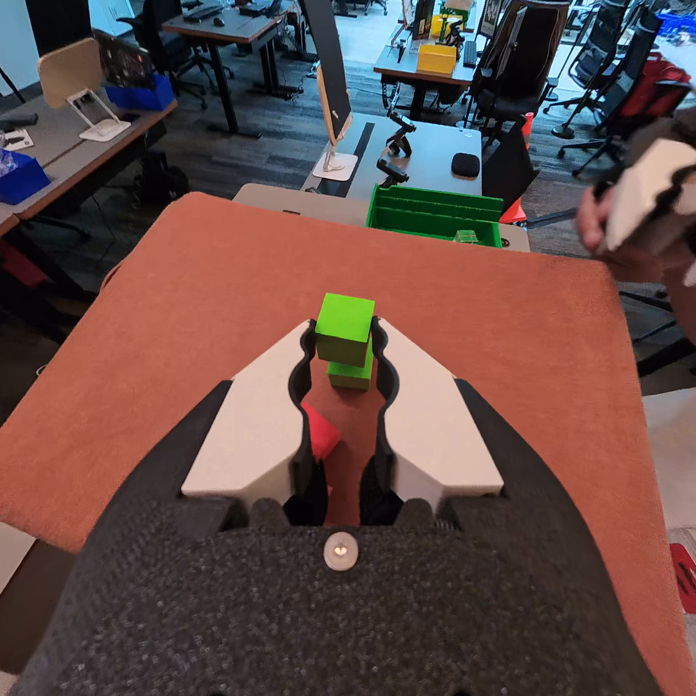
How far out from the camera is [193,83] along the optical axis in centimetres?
336.2

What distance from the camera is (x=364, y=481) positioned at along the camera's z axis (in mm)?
164

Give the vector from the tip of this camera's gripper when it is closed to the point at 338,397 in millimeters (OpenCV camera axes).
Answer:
(-6, 46, 32)

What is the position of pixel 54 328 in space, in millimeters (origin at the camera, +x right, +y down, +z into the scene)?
(-1192, -80, 1184)

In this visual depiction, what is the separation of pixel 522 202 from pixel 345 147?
2006 millimetres

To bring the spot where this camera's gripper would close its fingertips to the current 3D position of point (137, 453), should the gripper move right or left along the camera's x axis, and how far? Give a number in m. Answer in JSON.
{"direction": "left", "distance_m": 0.123}

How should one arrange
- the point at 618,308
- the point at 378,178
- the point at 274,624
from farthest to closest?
the point at 378,178 > the point at 618,308 > the point at 274,624

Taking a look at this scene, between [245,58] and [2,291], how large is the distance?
16.142 feet

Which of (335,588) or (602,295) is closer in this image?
(335,588)

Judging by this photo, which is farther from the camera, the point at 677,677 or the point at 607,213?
the point at 607,213

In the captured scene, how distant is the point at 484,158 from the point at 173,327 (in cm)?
360.0

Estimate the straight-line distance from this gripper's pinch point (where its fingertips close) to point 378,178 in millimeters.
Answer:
1364

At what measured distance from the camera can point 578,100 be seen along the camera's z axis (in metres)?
3.386

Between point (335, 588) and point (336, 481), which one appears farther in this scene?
point (336, 481)

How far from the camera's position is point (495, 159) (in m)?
1.310

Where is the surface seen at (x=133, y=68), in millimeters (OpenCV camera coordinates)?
(-1200, -1565, 1637)

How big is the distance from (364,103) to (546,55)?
189.8 centimetres

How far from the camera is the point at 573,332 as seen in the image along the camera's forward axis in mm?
192

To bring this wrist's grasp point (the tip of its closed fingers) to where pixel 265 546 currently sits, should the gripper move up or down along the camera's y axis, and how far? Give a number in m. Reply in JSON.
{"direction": "down", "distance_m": 0.049}

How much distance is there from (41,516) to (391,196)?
71.4 centimetres

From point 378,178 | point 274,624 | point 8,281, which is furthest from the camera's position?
point 8,281

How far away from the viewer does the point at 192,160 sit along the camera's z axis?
274.2cm

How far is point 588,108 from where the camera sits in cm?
360.3

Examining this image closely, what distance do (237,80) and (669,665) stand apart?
5.276m

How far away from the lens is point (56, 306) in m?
1.828

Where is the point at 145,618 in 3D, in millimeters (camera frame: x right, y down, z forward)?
(-29, 39, 42)

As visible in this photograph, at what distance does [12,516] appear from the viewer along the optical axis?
0.526 feet
